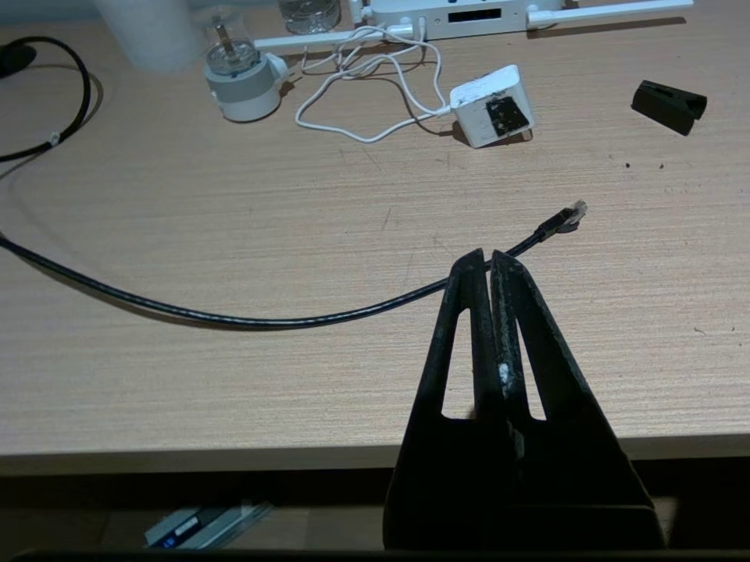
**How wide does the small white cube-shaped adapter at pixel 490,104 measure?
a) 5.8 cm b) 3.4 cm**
a) 5.8 cm

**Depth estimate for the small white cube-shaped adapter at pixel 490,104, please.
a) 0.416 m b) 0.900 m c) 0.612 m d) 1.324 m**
a) 0.416 m

